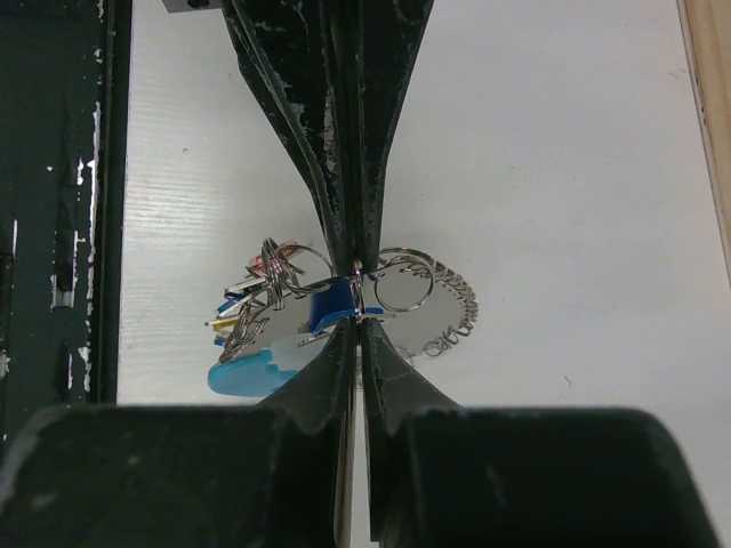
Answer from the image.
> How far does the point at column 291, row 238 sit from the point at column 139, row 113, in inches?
4.7
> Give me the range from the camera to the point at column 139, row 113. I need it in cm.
27.0
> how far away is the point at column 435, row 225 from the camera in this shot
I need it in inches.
12.5
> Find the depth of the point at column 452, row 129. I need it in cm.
32.9
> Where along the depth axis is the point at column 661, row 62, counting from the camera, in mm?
396
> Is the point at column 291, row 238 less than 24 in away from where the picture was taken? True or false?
True
